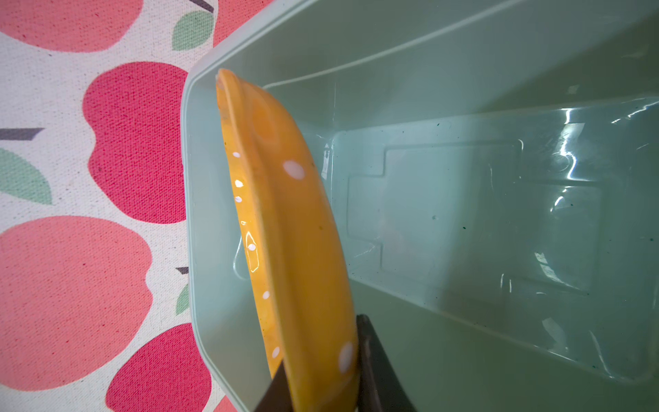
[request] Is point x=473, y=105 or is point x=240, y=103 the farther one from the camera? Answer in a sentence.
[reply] Point x=473, y=105 is further away.
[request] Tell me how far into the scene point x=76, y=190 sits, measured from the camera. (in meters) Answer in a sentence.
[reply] It's roughly 0.246 m from the lens.
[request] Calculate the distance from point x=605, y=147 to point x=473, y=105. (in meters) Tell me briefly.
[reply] roughly 0.096 m
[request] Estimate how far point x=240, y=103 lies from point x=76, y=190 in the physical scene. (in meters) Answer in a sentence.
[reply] It comes to 0.302 m.
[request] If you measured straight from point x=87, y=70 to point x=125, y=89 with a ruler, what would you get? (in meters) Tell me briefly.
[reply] roughly 0.030 m
